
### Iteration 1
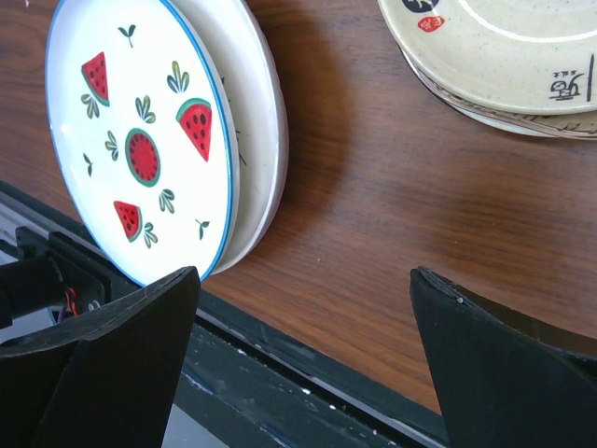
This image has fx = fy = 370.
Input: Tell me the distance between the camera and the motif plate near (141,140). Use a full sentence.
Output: The camera is separated from the motif plate near (141,140) by 25.0 cm.

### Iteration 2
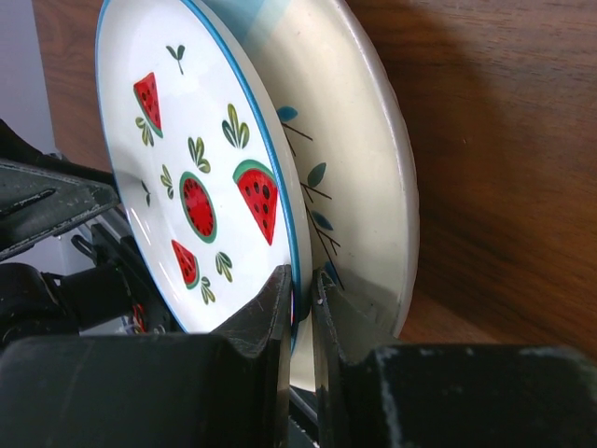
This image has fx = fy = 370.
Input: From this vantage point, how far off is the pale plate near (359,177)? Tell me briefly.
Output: The depth of the pale plate near (359,177) is 12.7 cm.
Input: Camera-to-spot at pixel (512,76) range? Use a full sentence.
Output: The scene depth at the spot at pixel (512,76) is 12.2 cm.

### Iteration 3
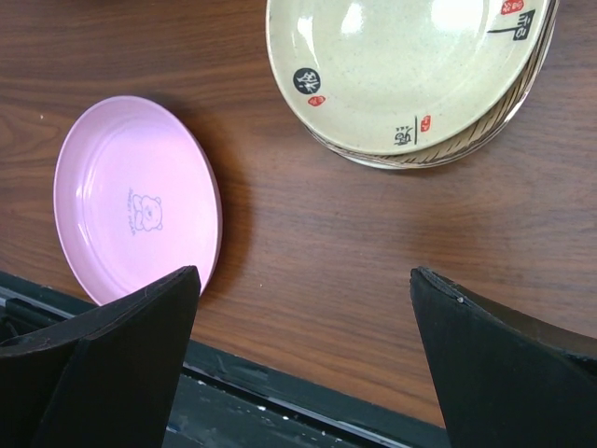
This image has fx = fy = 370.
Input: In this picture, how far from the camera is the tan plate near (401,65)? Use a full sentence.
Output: The z-distance from the camera to the tan plate near (401,65) is 21.6 cm.
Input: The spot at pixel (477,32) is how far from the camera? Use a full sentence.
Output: The distance from the camera to the spot at pixel (477,32) comes out to 19.3 cm.
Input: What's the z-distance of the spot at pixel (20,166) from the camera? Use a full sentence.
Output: The camera is separated from the spot at pixel (20,166) by 41.9 cm.
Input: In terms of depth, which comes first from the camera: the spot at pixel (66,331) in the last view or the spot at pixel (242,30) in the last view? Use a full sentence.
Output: Comparing the spot at pixel (66,331) in the last view with the spot at pixel (242,30) in the last view, the nearer to the camera is the spot at pixel (66,331) in the last view.
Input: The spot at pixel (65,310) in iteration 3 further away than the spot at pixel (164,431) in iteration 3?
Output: Yes.
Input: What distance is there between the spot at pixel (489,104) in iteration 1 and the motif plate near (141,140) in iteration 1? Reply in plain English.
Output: Straight-line distance, the spot at pixel (489,104) in iteration 1 to the motif plate near (141,140) in iteration 1: 21.4 cm.
